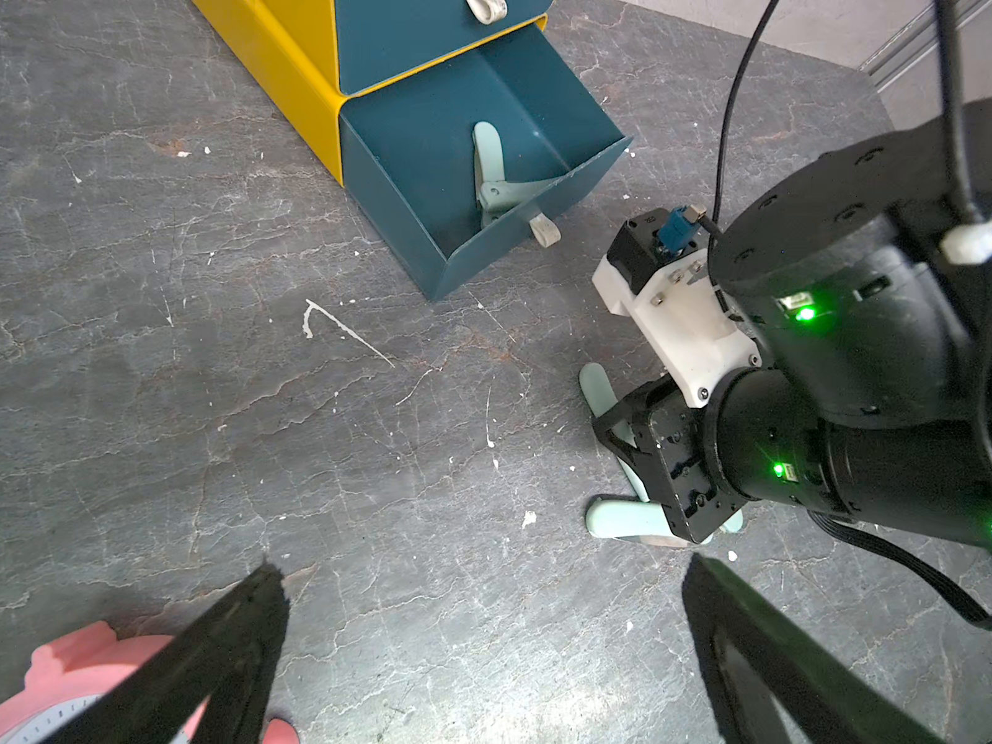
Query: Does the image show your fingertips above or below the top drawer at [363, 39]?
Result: below
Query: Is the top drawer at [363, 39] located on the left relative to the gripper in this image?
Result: yes
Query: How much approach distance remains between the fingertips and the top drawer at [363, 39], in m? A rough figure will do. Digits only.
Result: 0.20
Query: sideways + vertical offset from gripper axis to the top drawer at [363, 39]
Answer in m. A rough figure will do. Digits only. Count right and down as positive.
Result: (-0.06, -0.13)
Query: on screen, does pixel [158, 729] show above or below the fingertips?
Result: below
